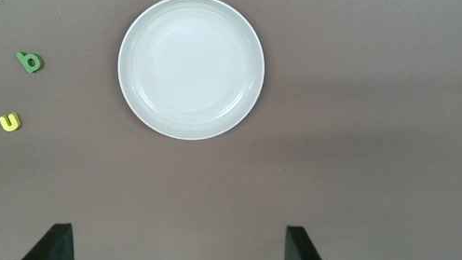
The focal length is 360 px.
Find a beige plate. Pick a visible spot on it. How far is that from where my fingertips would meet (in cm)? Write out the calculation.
Where the fingertips would meet: pixel (182, 234), depth ≈ 16.4 cm
Beige plate: pixel (190, 66), depth ≈ 50.6 cm
Ahead = object depth - fingertip depth = 50.6 - 16.4 = 34.2 cm
Right of the fingertips ≈ -1.1 cm
Down from the fingertips ≈ -11.1 cm
Distance = sqrt(ahead^2 + right^2 + down^2) = sqrt(34.2^2 + (-1.1)^2 + (-11.1)^2) = 36.0 cm
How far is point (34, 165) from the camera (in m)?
0.545
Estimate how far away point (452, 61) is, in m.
0.514
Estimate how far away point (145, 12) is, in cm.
46.9
